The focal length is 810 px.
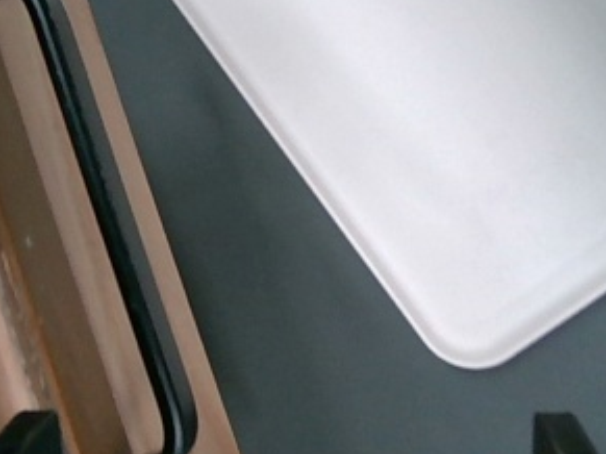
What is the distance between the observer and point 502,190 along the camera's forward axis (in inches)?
18.64

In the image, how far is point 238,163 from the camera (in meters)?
0.51

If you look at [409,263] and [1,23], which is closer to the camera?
[1,23]

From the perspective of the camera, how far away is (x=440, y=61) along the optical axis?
1.551ft

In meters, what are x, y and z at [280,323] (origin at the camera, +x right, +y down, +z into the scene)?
(-0.014, 0.061, 0.521)

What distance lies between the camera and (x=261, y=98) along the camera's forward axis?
0.50m

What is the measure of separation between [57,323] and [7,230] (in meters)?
0.03

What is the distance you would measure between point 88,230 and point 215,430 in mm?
108

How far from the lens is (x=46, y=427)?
0.462 ft

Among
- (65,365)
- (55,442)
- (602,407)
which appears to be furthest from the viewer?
(602,407)

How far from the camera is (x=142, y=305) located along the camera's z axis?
0.24 meters

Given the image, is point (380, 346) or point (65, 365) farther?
point (380, 346)

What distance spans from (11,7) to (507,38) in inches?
11.42

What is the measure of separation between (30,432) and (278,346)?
0.39 m

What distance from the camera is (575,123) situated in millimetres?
458

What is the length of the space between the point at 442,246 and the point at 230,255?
0.14 meters

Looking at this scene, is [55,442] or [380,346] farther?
[380,346]

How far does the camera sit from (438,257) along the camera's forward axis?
19.22 inches

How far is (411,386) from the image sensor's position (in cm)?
50.5

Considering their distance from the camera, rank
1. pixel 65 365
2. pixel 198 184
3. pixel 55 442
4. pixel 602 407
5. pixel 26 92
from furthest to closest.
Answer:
pixel 198 184, pixel 602 407, pixel 26 92, pixel 65 365, pixel 55 442

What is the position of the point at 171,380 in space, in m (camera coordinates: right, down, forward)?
(-0.039, 0.045, 0.248)

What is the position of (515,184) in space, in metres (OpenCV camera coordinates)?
(0.126, -0.026, 0.471)

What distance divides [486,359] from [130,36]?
304 millimetres
